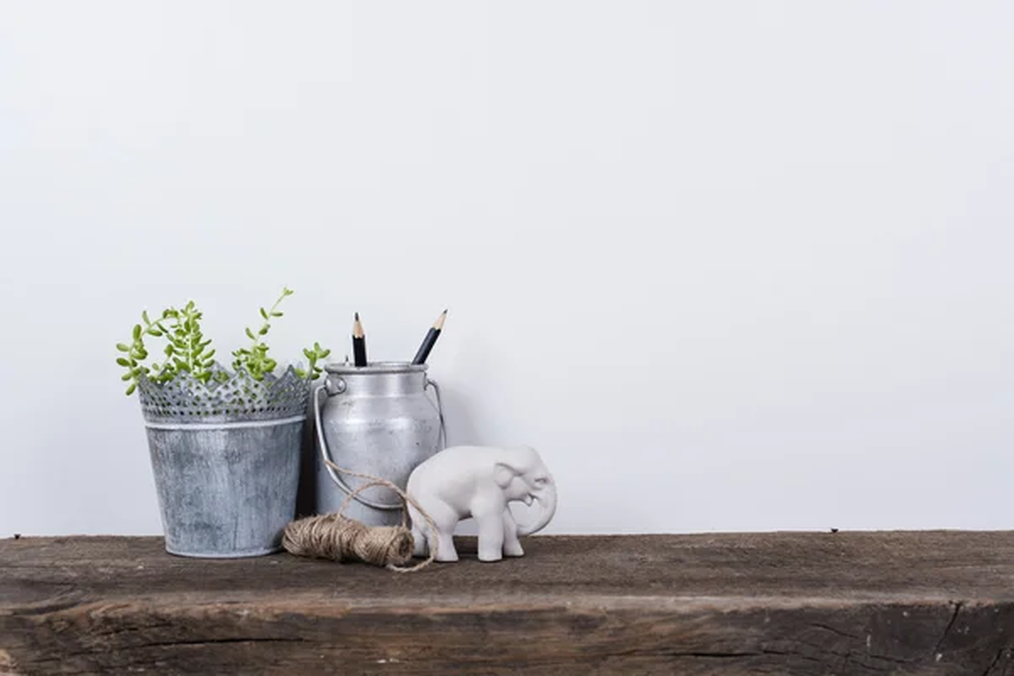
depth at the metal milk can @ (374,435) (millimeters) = 1150
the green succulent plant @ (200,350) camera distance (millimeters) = 1140
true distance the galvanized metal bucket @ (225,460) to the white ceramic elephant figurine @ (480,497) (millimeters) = 169
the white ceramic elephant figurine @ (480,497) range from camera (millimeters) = 1112
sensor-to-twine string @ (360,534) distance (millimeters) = 1109
